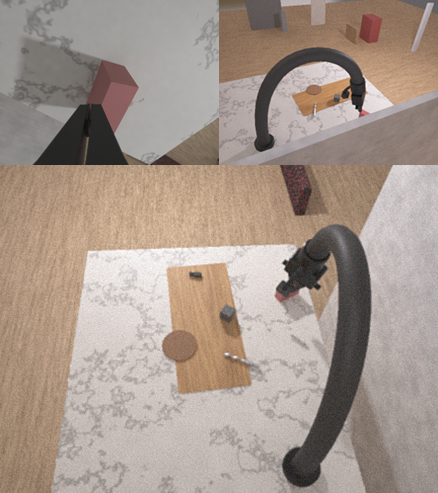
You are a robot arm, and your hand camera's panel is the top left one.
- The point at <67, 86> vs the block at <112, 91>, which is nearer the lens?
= block at <112, 91>
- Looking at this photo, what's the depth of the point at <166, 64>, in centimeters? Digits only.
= 20.2
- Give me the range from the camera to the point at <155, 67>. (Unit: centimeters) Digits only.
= 20.1
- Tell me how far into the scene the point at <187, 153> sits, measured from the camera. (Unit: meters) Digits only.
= 1.713
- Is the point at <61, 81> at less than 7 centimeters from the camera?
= no
